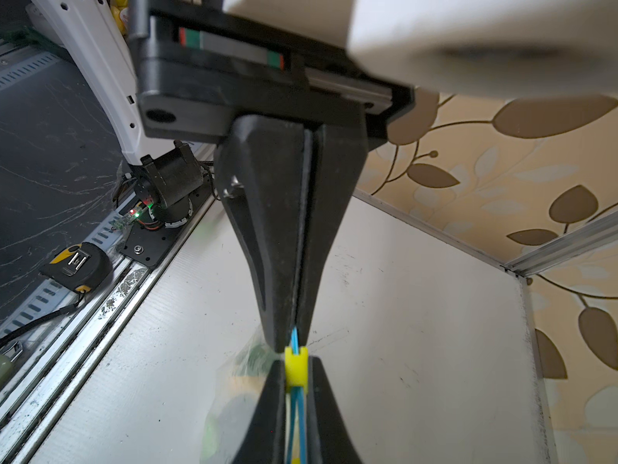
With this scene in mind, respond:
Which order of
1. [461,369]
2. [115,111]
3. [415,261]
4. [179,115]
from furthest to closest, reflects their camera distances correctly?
[415,261] > [461,369] > [115,111] > [179,115]

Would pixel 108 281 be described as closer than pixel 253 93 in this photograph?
No

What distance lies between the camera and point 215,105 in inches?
2.71

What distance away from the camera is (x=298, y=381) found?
90 mm

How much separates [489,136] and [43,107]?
873mm

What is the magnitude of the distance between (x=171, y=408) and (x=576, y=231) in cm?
82.3

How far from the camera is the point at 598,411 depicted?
1.513 ft

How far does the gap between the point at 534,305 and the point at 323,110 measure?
2.564 ft

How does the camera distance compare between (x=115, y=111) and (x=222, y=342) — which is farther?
(x=222, y=342)

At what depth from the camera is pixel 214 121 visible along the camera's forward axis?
0.251ft

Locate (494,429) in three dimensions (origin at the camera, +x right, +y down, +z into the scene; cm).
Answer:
(30.8, 30.8, 45.8)

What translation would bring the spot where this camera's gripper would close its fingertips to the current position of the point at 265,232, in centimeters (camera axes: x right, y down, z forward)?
(-0.8, -4.8, -1.1)

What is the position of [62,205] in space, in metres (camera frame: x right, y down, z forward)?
(-0.413, -0.041, 0.410)

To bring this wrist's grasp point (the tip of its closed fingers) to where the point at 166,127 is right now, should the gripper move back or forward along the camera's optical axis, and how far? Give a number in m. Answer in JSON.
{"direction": "back", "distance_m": 0.019}

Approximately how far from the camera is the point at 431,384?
46.2 centimetres

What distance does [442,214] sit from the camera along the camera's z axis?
26.52 inches

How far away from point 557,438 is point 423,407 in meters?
0.27

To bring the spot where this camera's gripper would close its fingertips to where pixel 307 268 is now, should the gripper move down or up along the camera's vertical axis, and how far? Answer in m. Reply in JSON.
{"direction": "up", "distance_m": 0.036}

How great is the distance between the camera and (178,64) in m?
0.06

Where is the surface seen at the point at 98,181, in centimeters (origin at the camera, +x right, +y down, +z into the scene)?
(-38.3, -8.7, 44.8)

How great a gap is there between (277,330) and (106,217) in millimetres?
470

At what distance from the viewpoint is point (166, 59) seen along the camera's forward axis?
63 millimetres

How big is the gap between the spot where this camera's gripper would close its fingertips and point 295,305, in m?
0.02

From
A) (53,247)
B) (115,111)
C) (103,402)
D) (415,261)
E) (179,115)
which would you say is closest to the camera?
(179,115)

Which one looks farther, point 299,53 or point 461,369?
point 461,369

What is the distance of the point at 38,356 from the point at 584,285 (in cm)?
93.9

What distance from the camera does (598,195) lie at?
20.66 inches
